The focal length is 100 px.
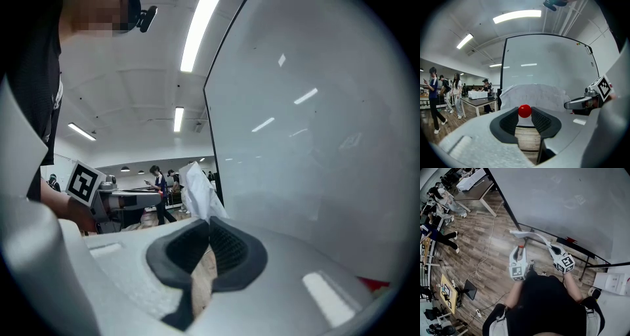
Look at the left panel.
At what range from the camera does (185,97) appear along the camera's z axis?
2694mm

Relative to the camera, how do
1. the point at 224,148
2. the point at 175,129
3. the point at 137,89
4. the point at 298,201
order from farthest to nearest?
1. the point at 175,129
2. the point at 137,89
3. the point at 224,148
4. the point at 298,201

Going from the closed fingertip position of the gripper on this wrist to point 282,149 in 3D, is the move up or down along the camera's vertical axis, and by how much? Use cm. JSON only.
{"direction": "up", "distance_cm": 9.1}

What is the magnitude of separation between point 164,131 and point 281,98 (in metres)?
4.517

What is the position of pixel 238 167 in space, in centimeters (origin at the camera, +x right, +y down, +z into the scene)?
(10.0, -0.1, 34.7)

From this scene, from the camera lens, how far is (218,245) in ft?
0.282

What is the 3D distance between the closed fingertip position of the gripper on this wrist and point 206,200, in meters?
0.016

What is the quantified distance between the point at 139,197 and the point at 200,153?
179.84 inches

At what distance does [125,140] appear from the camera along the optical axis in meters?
3.214

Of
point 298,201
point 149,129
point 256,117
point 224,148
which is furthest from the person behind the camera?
point 149,129

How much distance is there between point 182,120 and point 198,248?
4.148 metres

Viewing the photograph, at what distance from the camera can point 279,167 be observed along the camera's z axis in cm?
19.3

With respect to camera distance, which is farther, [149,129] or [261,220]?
[149,129]

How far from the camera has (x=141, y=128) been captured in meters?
3.473

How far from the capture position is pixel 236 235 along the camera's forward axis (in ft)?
0.226

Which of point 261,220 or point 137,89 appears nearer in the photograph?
point 261,220

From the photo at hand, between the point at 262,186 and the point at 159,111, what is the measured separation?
3.921 metres

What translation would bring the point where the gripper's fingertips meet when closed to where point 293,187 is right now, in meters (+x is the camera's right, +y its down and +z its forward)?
(0.175, -0.011, 0.059)

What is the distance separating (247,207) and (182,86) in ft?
10.786

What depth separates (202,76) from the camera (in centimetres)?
209.7

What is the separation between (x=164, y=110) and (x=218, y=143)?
353.8 centimetres

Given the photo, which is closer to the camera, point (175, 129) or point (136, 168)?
point (175, 129)

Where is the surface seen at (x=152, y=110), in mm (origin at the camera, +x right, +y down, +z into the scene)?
(-1999, -1954, 2848)

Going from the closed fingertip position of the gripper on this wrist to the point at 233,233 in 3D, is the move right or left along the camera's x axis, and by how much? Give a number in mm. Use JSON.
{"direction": "right", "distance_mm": 26}

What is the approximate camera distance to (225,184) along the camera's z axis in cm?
46.2

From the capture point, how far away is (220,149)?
18.52 inches

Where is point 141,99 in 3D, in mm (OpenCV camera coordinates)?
(-2115, -2075, 2340)
